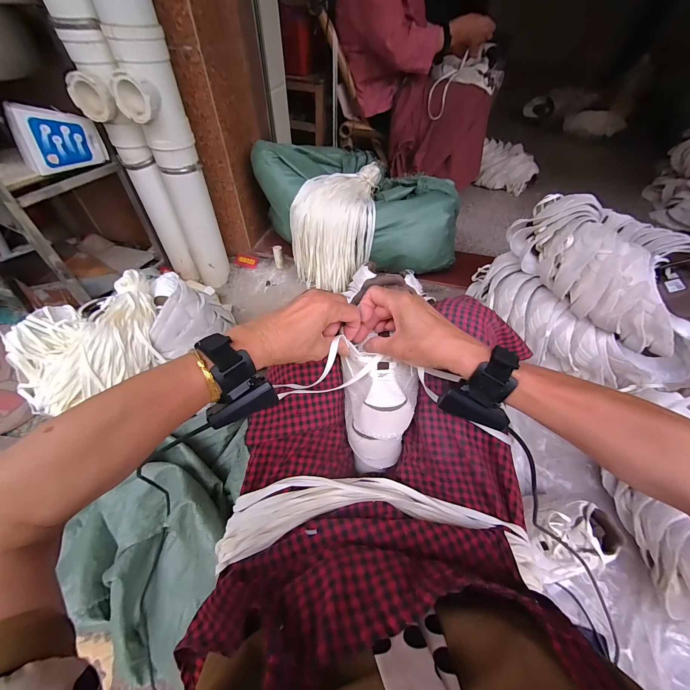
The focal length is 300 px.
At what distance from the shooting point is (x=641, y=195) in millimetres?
1441

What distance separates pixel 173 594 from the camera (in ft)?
1.807

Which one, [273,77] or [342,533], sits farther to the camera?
[273,77]

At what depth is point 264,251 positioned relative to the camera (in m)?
1.116

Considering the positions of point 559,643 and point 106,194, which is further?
point 106,194

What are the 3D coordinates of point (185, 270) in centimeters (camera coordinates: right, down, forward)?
(-58.3, -27.3, 109.4)

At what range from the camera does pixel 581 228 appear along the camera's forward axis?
0.654m

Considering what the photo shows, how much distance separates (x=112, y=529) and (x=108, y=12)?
1005 mm

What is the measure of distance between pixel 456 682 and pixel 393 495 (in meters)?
0.176

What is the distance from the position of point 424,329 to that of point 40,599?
1.067 feet

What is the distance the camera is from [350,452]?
0.423m

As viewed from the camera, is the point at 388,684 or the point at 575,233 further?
the point at 575,233

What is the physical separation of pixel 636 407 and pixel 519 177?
150.7 cm

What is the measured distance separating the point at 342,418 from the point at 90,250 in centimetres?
125.9

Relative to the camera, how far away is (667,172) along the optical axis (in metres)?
1.347

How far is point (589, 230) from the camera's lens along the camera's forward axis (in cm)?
63.9

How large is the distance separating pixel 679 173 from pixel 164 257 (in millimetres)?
2138

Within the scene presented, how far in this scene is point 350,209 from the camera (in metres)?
0.852

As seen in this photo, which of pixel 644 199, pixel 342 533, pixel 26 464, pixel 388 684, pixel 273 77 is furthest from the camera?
pixel 644 199

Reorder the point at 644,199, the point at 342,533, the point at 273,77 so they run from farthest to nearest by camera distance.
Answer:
the point at 644,199
the point at 273,77
the point at 342,533

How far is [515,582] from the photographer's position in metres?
0.265

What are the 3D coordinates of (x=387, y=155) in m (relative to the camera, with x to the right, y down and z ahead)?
(0.174, -0.778, 1.224)

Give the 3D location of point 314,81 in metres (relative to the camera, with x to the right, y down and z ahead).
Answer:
(-0.119, -1.015, 1.151)
